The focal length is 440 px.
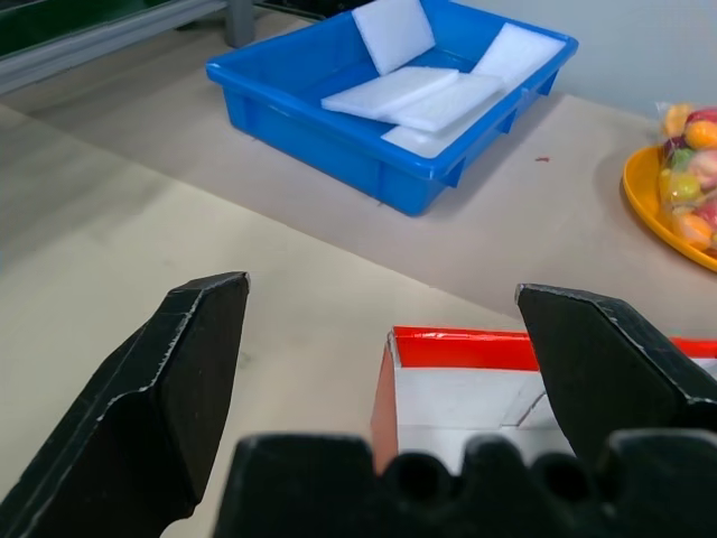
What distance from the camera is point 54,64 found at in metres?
0.341

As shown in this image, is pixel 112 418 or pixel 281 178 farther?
pixel 281 178

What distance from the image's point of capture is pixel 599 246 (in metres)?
0.364

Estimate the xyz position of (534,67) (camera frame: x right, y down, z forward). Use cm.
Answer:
(19.9, -22.0, 48.8)

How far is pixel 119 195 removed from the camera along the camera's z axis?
1.118 feet

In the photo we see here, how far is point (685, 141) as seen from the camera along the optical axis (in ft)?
1.282

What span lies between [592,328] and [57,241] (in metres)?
0.335

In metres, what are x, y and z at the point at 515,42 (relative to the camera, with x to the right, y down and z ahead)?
(0.182, -0.255, 0.499)

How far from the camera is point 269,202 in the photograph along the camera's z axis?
356 millimetres

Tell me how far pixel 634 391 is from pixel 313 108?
313 millimetres

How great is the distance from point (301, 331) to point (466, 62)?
443 mm

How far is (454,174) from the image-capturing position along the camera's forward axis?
357mm

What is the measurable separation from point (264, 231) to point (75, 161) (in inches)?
7.08

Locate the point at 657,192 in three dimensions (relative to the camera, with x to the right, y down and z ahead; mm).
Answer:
(266, -66, 388)

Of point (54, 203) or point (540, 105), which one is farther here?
point (540, 105)

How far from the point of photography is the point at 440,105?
43.0 centimetres

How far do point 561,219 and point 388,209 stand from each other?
0.508ft

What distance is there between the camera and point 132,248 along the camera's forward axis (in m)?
0.304

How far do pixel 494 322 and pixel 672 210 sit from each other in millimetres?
193

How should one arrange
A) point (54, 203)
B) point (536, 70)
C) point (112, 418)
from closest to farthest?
1. point (112, 418)
2. point (54, 203)
3. point (536, 70)

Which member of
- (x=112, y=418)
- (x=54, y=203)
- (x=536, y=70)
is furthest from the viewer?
(x=536, y=70)

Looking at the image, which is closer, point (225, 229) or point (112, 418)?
point (112, 418)

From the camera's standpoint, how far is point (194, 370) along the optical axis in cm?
6.7
